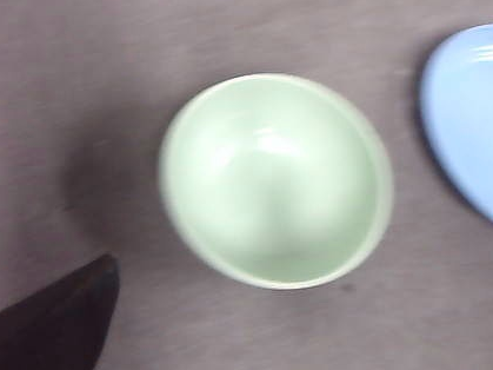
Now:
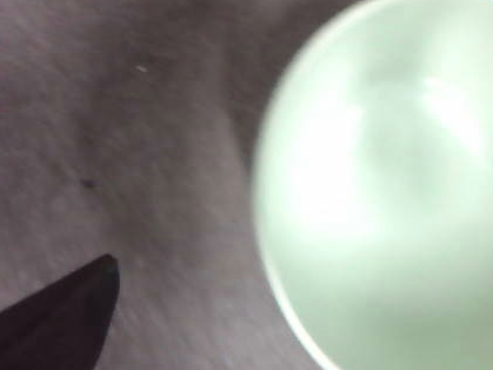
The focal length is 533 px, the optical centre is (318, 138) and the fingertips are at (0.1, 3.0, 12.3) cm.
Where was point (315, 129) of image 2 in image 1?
[201, 156]
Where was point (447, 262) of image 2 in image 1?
[291, 228]
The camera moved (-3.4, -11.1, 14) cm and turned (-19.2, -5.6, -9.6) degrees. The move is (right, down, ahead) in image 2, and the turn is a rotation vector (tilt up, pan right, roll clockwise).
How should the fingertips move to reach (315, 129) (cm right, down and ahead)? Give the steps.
Same point in image 1: (201, 156)
Lens distortion: small
With the camera's turn undone = (201, 156) rotated by (19.2, 5.6, 9.6) degrees = (264, -42)
Parallax in y = -42 - 129 = -171 px
Pixels from centre = -42 - 138 = -180 px
Depth = (focal length * move down - pixels from centre * move ahead) / parallax = (533 * (-11.1) - (-180) * 14) / (-171) = (-5916.3 - (-2520)) / (-171) = -3396.3 / (-171) = 19.9 cm
Right of the camera = (x - centre x) * depth / focal length = (315 - 318) * 19.9 / 533 = -0.1 cm
Down from the camera = (y - centre y) * depth / focal length = (129 - 138) * 19.9 / 533 = -0.3 cm
Offset = (right, down, depth) - fingertips = (-0.1, -0.3, 19.9) - (0.1, 3.0, 12.3) = (-0.2, -3.3, 7.6) cm
Would closing now pinch that exact spot? no
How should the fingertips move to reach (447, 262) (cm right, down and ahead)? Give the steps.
Same point in image 1: (291, 228)
Lens distortion: small
With the camera's turn undone = (291, 228) rotated by (19.2, 5.6, 9.6) degrees = (344, 47)
Parallax in y = 47 - 262 = -215 px
Pixels from centre = 47 - 138 = -91 px
Depth = (focal length * move down - pixels from centre * move ahead) / parallax = (533 * (-11.1) - (-91) * 14) / (-215) = (-5916.3 - (-1274)) / (-215) = -4642.3 / (-215) = 21.6 cm
Right of the camera = (x - centre x) * depth / focal length = (447 - 318) * 21.6 / 533 = 5.2 cm
Down from the camera = (y - centre y) * depth / focal length = (262 - 138) * 21.6 / 533 = 5.0 cm
Offset = (right, down, depth) - fingertips = (5.2, 5.0, 21.6) - (0.1, 3.0, 12.3) = (5.1, 2.0, 9.3) cm
Would closing now pinch that exact spot? no
